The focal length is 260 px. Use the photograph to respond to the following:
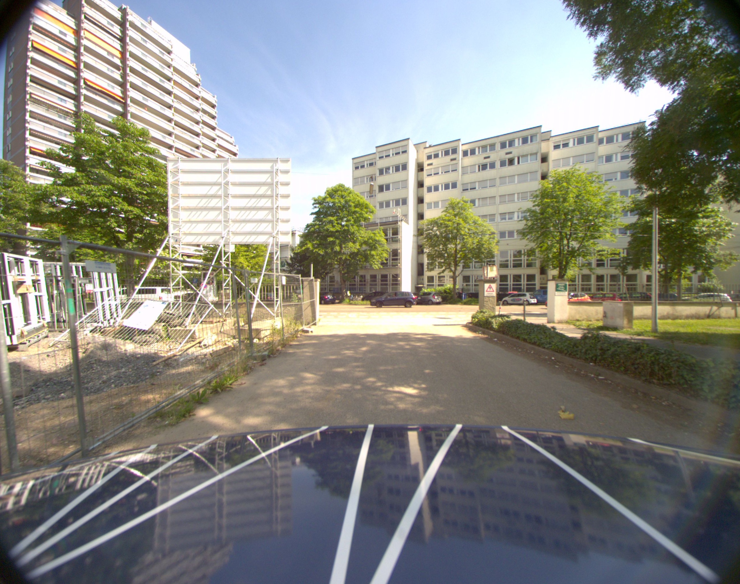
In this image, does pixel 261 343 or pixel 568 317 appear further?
pixel 568 317

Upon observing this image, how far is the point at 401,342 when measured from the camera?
325 inches

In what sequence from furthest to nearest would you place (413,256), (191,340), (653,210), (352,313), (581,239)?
(413,256)
(581,239)
(352,313)
(191,340)
(653,210)

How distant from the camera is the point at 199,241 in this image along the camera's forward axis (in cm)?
1052

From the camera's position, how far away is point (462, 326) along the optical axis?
11.8 meters

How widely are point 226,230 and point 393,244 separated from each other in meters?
30.0

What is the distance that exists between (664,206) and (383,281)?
40362mm

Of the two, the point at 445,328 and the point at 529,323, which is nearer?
the point at 445,328

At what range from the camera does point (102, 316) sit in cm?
939

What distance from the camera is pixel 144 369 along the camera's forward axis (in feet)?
18.2

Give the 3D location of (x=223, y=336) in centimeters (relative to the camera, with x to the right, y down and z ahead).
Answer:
(-521, 145, 912)

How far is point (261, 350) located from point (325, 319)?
1024cm

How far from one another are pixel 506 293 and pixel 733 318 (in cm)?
2547

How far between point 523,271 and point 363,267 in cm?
2413

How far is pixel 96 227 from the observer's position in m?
14.7

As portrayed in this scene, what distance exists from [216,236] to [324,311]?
10.8 metres

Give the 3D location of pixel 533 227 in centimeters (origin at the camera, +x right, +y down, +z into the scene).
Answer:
(1973, -823, 3172)

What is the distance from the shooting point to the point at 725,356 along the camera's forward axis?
5726 millimetres

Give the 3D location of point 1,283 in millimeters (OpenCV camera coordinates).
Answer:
(-8934, -288, 6283)

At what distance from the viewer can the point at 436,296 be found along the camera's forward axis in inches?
1195

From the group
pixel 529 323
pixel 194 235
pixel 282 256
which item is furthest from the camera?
pixel 282 256

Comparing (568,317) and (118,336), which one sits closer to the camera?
(118,336)

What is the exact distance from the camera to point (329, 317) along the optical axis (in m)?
17.0
